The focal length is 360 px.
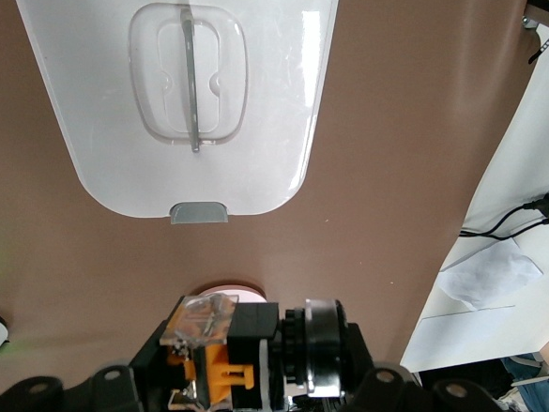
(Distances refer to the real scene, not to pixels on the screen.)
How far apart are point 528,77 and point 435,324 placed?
2.493 ft

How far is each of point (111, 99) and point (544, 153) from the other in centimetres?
70.5

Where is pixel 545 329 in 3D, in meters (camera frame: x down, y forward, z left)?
(0.420, 1.197, -0.920)

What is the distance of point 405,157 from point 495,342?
97.8cm

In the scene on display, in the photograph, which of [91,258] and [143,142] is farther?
[91,258]

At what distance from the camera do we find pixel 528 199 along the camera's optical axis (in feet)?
2.366

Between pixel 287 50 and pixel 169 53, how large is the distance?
0.098 m

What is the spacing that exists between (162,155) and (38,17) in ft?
0.464

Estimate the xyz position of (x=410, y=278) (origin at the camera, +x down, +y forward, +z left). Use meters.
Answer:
(0.171, 0.847, -0.321)

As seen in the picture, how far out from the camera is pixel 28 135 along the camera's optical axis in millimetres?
486

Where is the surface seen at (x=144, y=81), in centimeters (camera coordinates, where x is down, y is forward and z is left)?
(-10.6, 31.1, 11.0)

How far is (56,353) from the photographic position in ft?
2.793

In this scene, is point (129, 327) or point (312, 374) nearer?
point (312, 374)

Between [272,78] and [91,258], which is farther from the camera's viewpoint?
[91,258]

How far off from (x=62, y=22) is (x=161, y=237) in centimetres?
42.4

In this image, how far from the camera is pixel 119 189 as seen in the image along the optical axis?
0.379 m

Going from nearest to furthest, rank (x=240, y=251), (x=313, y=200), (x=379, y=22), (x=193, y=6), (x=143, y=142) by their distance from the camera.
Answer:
(x=193, y=6), (x=143, y=142), (x=379, y=22), (x=313, y=200), (x=240, y=251)

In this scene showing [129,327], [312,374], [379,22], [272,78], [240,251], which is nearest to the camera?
[312,374]

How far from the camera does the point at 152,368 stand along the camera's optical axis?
0.400 feet

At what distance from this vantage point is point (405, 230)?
2.377ft

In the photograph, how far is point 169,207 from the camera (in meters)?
0.403

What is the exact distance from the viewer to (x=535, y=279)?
0.924 m

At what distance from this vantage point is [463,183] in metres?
0.657
